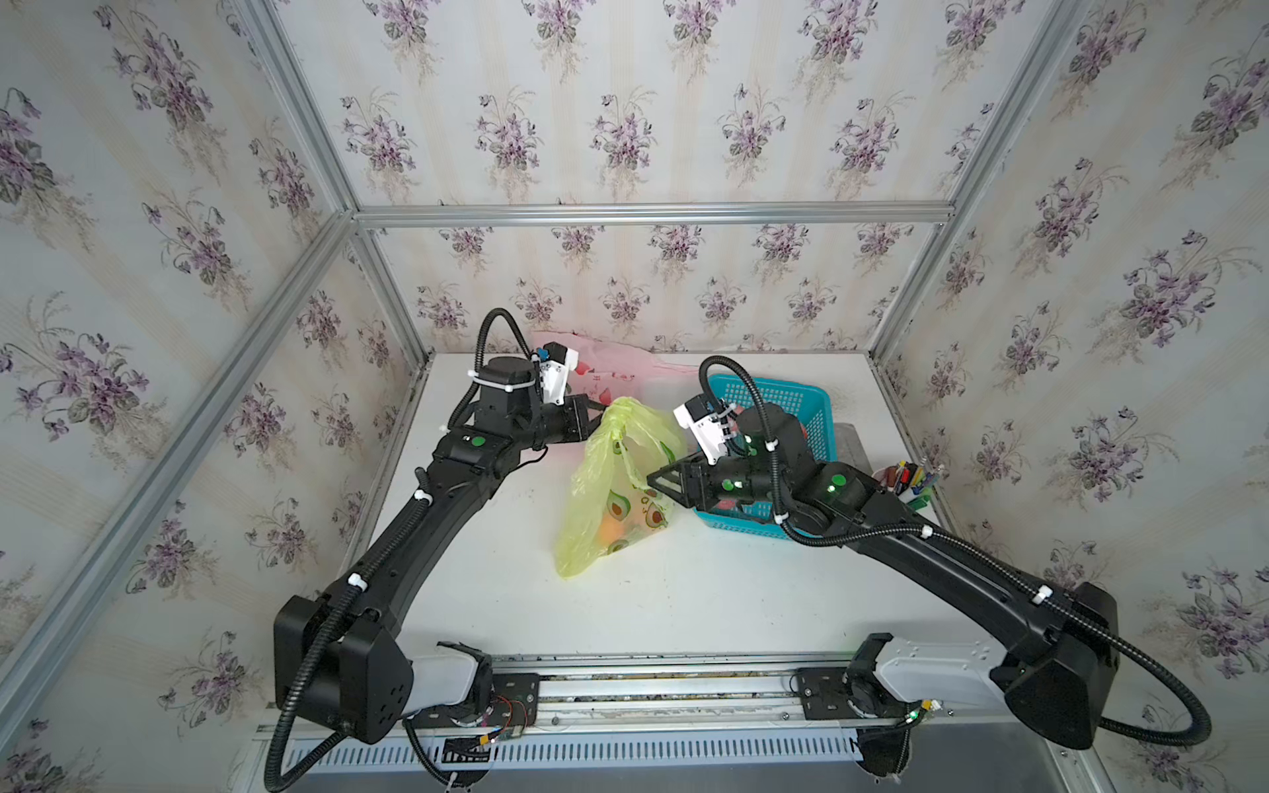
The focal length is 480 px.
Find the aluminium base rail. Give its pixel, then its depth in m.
(640, 723), 0.729 m
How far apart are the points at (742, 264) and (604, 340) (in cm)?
38.1
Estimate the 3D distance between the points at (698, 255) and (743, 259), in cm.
10.2
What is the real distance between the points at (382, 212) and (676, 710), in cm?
102.8
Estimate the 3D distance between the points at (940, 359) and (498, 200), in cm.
98.9
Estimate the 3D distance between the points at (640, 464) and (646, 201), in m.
0.535
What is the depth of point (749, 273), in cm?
110.5
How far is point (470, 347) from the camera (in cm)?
123.1
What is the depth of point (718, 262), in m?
1.079
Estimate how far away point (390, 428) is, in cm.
112.3
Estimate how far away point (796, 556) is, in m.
0.888
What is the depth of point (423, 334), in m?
1.196
